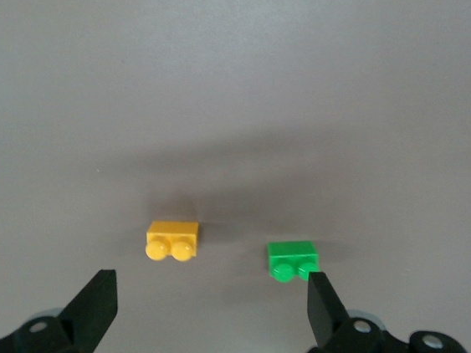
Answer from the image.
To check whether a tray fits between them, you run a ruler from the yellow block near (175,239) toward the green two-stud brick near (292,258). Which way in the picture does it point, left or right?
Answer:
right
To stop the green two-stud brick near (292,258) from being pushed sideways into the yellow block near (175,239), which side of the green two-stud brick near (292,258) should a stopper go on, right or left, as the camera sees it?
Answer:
left
